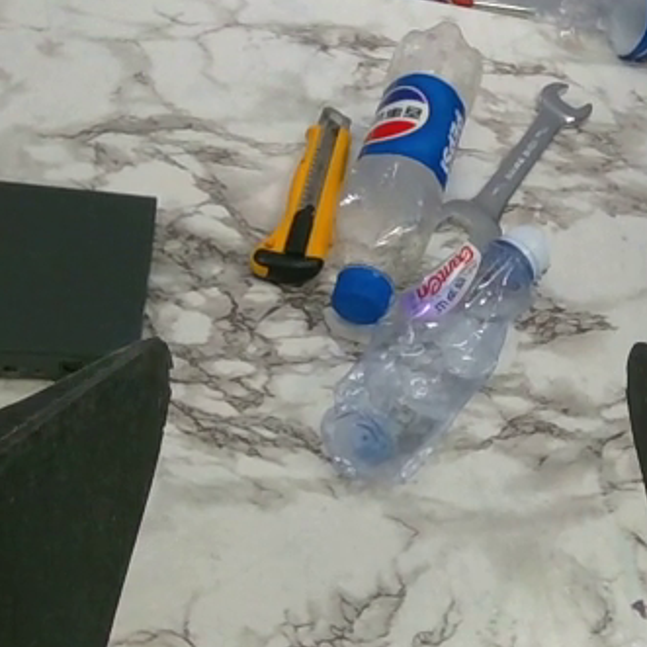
[request] From the camera's perspective, if the gripper moves sideways to knock the white cap @ (528, 239) aside, is the gripper side farthest from the white cap @ (528, 239) its right or left?
[reply] left
[request] Which sideways direction, left or right, would bring the gripper nearer to the white cap @ (528, 239) as the camera sees it?
[reply] right
[request] With y measured upward from the image's bottom edge, which of the bottle @ (432, 352) or the white cap @ (528, 239) comes first when sorting by y descending?
[reply] the white cap
